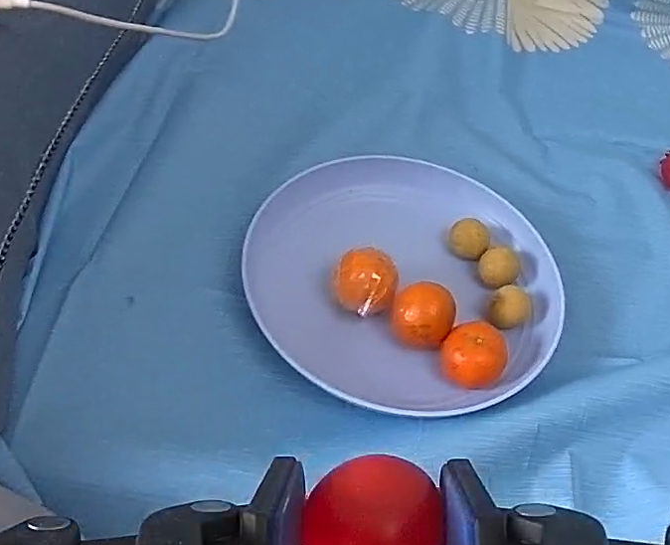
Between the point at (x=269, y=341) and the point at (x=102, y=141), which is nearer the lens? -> the point at (x=269, y=341)
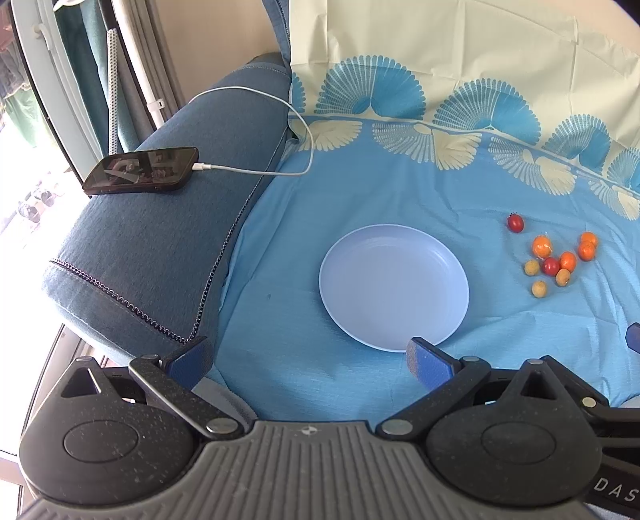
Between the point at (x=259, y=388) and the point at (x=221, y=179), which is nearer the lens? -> the point at (x=259, y=388)
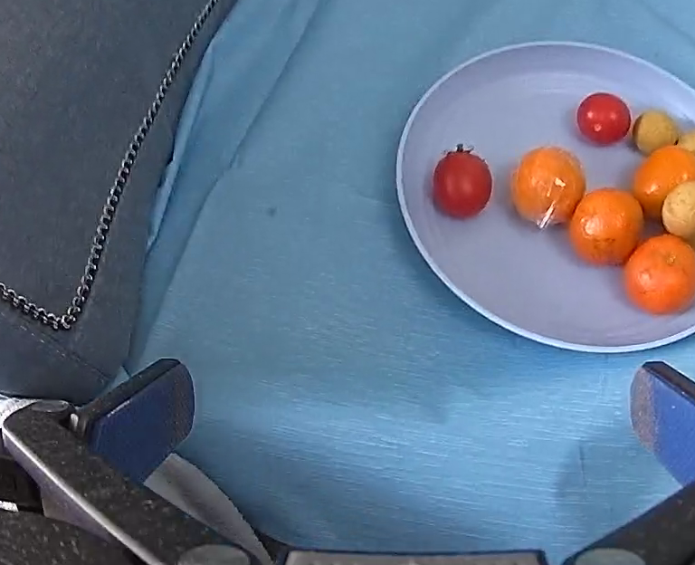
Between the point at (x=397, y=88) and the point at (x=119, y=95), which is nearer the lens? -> the point at (x=119, y=95)
